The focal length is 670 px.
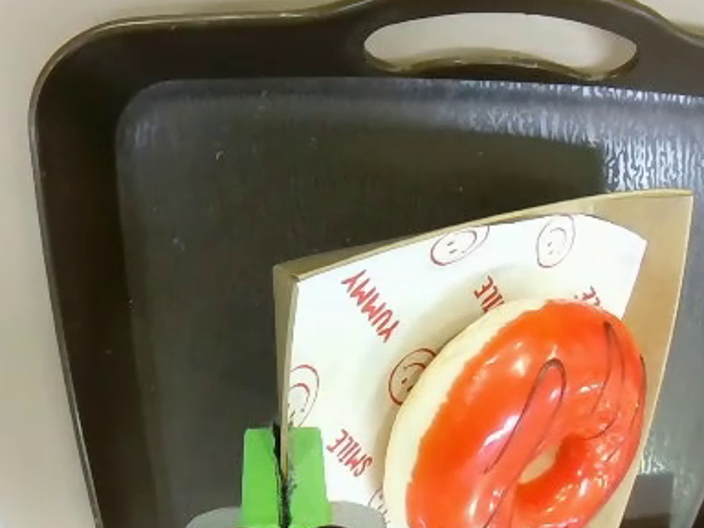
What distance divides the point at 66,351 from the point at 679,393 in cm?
23.3

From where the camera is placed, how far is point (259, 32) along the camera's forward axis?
177mm

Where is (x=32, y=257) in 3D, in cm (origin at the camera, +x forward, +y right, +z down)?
(22.4, -11.7, -0.2)

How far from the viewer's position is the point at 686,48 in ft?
0.58

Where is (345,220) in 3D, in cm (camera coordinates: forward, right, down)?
(21.9, -0.2, -1.4)

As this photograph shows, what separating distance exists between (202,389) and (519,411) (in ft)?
0.42

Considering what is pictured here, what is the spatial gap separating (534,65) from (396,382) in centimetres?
10.9

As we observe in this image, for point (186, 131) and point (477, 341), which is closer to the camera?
point (477, 341)

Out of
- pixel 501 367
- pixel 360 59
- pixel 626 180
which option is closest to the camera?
pixel 501 367

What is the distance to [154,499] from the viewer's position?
0.858ft

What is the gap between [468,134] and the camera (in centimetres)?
20.9

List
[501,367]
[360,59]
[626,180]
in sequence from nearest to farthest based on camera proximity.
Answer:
1. [501,367]
2. [360,59]
3. [626,180]

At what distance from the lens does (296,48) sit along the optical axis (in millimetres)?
186

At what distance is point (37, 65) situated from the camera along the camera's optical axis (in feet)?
0.66

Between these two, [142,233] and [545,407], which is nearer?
[545,407]

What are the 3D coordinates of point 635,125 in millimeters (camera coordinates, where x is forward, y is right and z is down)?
(208, 97, -46)

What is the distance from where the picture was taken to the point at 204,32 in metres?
0.18

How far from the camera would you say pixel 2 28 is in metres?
0.19

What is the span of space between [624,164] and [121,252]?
176 millimetres

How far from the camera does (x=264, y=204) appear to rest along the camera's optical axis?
0.710 feet

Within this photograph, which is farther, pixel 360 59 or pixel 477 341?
pixel 360 59

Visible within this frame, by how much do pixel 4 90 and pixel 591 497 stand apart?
0.23m
